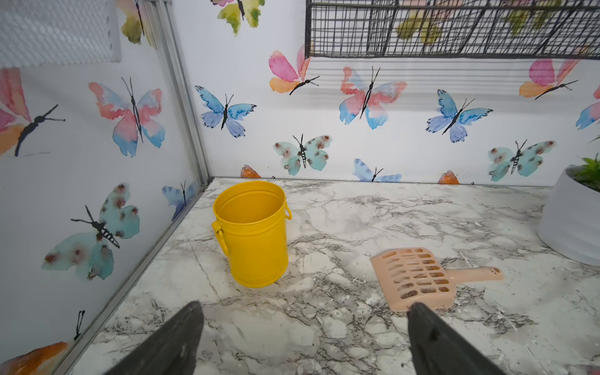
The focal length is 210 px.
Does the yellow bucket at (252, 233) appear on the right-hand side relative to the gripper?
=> nope
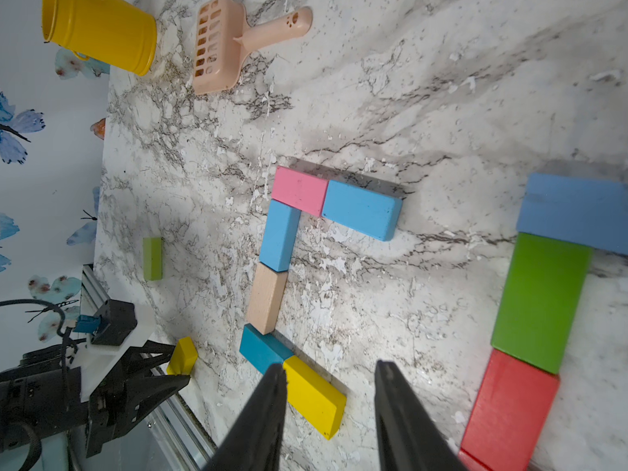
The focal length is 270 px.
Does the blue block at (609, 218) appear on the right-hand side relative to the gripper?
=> yep
